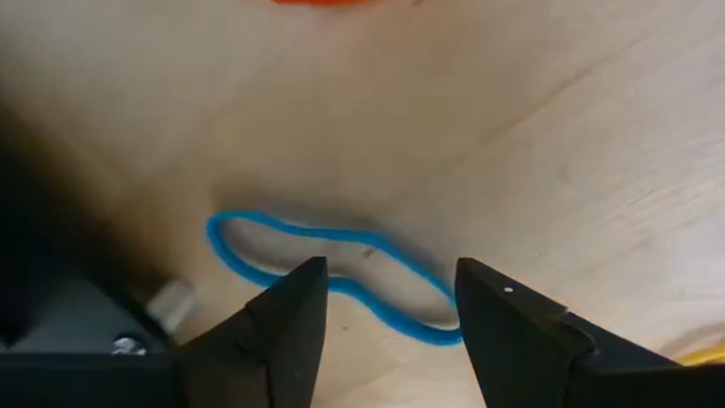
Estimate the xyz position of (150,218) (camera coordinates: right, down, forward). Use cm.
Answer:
(-6.0, 0.4, 11.4)

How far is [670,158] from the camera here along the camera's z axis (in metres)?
0.097

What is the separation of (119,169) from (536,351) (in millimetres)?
109

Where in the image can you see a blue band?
(376, 306)

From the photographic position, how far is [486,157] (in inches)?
3.93

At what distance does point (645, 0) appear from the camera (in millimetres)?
84

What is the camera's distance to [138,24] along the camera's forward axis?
9.3 cm

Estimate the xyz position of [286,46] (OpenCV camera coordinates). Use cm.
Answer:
(-1.8, -3.6, 9.3)

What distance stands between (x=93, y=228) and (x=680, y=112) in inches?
6.12

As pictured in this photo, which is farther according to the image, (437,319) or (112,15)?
(437,319)

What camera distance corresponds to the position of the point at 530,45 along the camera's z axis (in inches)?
3.51

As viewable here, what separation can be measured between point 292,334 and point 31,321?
0.080 meters

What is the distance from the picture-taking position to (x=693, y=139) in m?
0.095

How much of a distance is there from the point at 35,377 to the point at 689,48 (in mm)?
122

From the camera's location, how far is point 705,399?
0.040 meters

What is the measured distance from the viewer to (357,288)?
117mm
